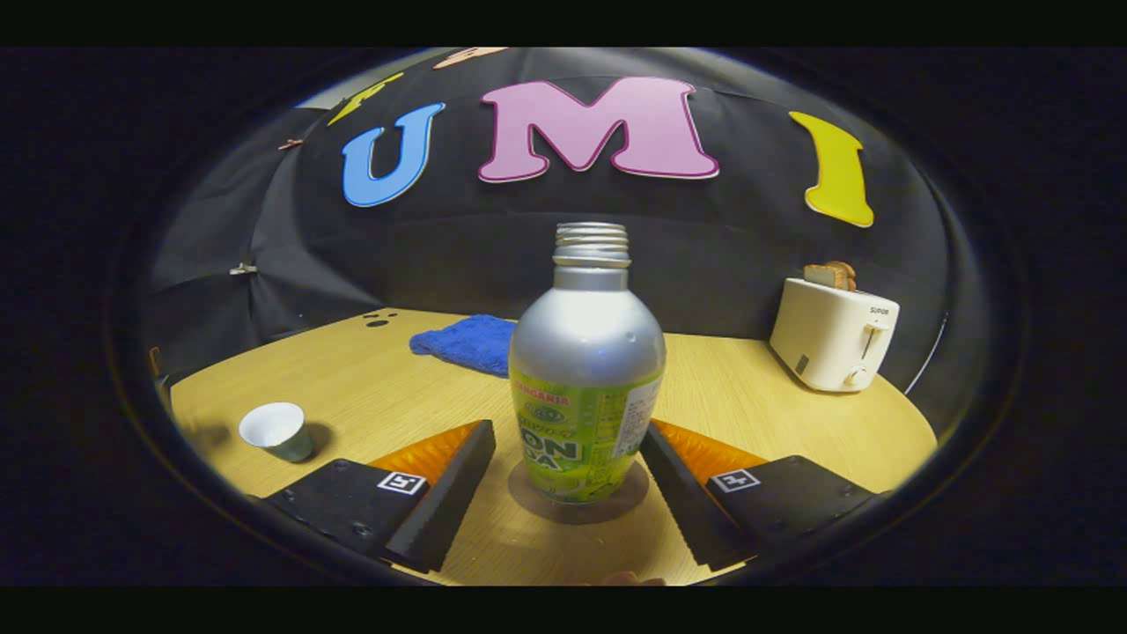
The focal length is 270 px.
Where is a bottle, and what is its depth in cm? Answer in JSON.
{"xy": [588, 340], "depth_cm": 8.2}
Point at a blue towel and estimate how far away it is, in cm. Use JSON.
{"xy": [467, 344], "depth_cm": 31.6}
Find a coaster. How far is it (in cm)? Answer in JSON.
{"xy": [608, 509], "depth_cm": 12.6}
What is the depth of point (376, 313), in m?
0.544
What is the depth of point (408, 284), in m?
0.510
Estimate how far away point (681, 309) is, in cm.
40.5
